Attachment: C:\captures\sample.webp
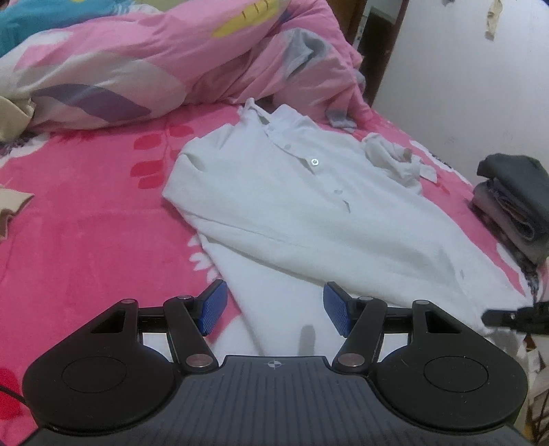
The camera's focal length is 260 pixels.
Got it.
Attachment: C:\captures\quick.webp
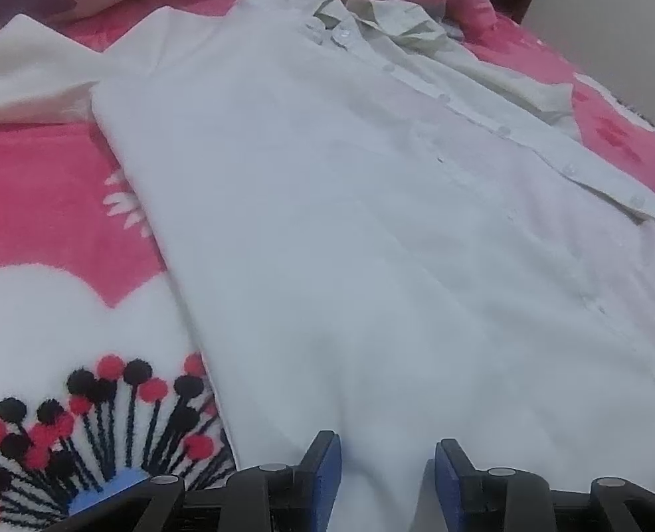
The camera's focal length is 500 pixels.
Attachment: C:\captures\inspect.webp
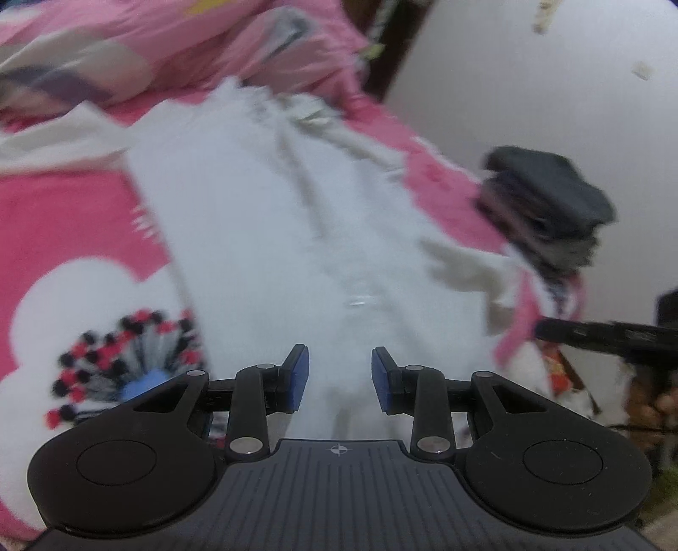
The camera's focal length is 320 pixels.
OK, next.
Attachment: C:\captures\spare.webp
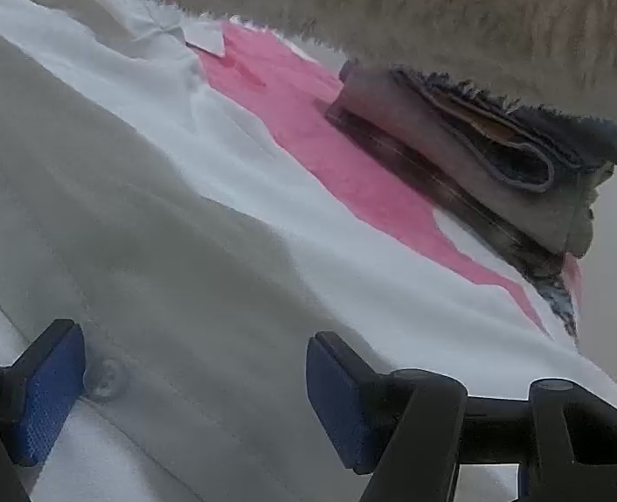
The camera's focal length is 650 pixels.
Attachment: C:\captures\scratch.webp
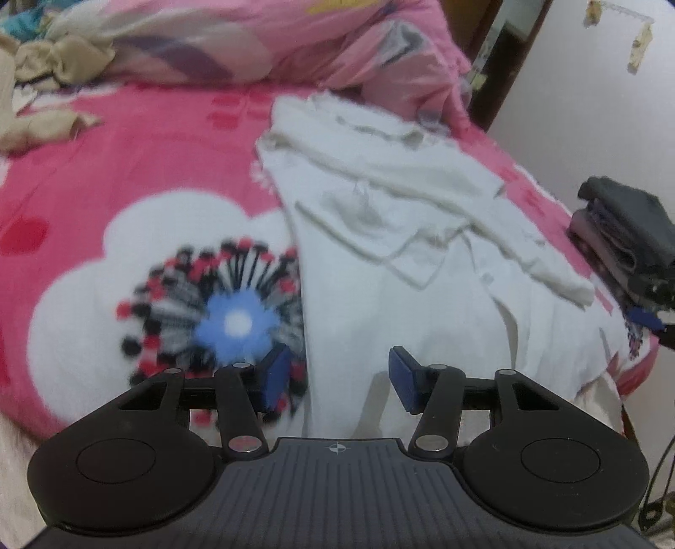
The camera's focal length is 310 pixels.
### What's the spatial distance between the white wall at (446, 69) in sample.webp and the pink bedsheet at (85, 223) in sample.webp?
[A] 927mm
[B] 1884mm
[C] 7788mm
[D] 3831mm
[B]

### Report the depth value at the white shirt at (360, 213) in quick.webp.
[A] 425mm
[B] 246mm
[B]

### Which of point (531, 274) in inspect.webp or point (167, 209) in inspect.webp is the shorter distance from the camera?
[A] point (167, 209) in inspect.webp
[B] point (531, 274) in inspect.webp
[A]

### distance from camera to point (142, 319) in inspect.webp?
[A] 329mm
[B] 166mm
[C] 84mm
[B]

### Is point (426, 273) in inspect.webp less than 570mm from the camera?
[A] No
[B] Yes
[B]

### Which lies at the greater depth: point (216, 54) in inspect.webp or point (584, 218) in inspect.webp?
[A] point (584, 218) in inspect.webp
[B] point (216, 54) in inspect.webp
[B]

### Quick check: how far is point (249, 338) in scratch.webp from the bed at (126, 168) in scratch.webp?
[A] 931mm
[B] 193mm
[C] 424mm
[B]

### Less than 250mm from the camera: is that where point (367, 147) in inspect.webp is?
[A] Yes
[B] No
[B]

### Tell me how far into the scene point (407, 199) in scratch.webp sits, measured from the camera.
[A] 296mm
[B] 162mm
[A]

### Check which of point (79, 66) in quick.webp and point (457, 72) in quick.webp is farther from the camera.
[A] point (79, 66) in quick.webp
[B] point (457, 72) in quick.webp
[B]

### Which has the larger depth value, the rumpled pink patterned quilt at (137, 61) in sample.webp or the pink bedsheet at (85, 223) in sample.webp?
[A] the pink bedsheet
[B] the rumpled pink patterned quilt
[B]

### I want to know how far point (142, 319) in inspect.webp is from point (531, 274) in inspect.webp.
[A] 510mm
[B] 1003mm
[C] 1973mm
[A]

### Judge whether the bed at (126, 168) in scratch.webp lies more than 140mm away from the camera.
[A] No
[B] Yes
[B]

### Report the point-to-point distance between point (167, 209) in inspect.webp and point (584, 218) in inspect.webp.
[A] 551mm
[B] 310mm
[A]

